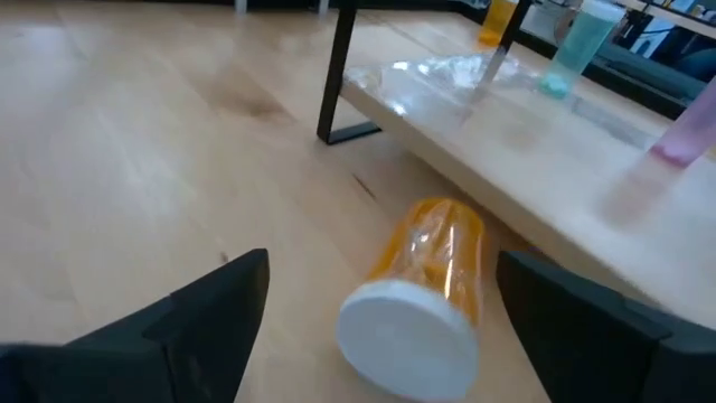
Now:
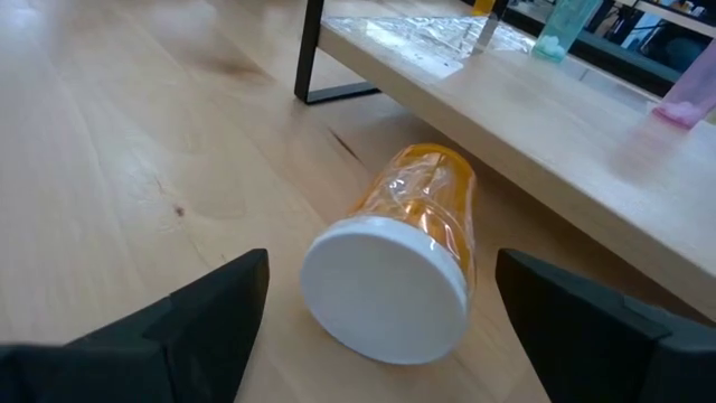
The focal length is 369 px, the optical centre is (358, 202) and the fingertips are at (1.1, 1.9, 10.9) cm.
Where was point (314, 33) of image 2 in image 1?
[337, 84]
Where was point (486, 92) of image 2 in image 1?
[487, 138]
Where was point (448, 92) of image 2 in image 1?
[451, 141]
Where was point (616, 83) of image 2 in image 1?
[619, 118]
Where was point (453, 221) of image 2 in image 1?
[466, 278]
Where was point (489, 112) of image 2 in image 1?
[491, 161]
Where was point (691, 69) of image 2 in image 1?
[693, 108]
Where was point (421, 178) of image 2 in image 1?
[437, 237]
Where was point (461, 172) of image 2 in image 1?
[471, 226]
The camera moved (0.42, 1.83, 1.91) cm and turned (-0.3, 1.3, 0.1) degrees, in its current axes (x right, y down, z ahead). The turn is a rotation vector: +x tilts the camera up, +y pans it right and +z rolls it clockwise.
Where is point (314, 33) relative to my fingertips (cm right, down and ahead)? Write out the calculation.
Same point in image 1: (337, 84)
Lens distortion: small
Corrected for the turn = (337, 84) rotated by (0.3, -1.3, -0.1) degrees = (328, 82)
Disparity in y = 82 - 33 = 49 px
Pixels from centre = 82 - 202 = -120 px
Depth = (focal length · move down - pixels from centre · move ahead) / disparity = (369 · 1.83 - (-120) · 1.91) / 49 = (675.27 - (-229.2)) / 49 = 904.47 / 49 = 18.5 cm
Right of the camera = (x - centre x) · depth / focal length = (314 - 358) · 18.5 / 369 = -2.2 cm
Down from the camera = (y - centre y) · depth / focal length = (33 - 202) · 18.5 / 369 = -8.5 cm
From the fingertips = (right, down, depth) - fingertips = (-2.2, -8.5, 18.5) - (1.1, 1.9, 10.9) = (-3.3, -10.4, 7.6) cm
Between the fingers? no
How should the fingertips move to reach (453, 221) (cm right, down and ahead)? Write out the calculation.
Same point in image 1: (466, 278)
Lens distortion: small
Corrected for the turn = (466, 278) rotated by (0.3, -1.3, -0.1) degrees = (457, 275)
Disparity in y = 275 - 221 = 54 px
Pixels from centre = 275 - 202 = 73 px
Depth = (focal length · move down - pixels from centre · move ahead) / disparity = (369 · 1.83 - 73 · 1.91) / 54 = (675.27 - 139.43) / 54 = 535.84 / 54 = 9.9 cm
Right of the camera = (x - centre x) · depth / focal length = (453 - 358) · 9.9 / 369 = 2.5 cm
Down from the camera = (y - centre y) · depth / focal length = (221 - 202) · 9.9 / 369 = 0.5 cm
From the fingertips = (right, down, depth) - fingertips = (2.5, 0.5, 9.9) - (1.1, 1.9, 10.9) = (1.4, -1.4, -1.0) cm
Between the fingers? maybe
